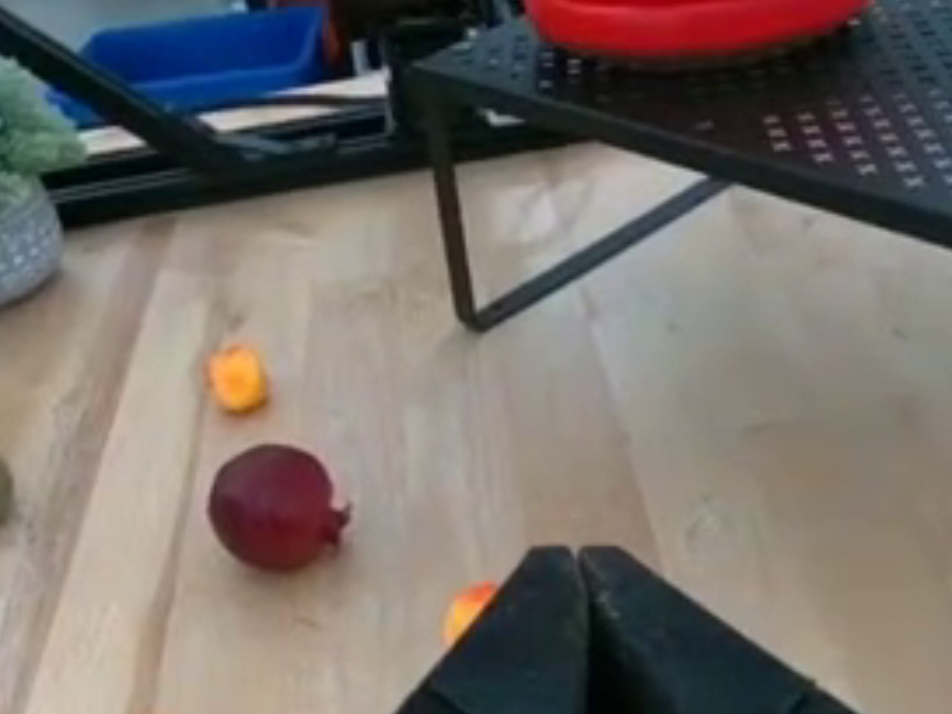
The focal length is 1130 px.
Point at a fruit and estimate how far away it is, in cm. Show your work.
Pixel: (271, 512)
Endpoints: (242, 456), (307, 564)
Size in the image = √((307 − 242)² + (564 − 456)²) = 126 px
Actual size ≈ 4.8 cm
Distance from the camera = focal length × actual size / size in the image = 1130 × 4.8 / 126 = 43.0 cm
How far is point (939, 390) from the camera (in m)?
0.47
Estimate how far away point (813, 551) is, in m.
0.41
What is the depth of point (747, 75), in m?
0.43
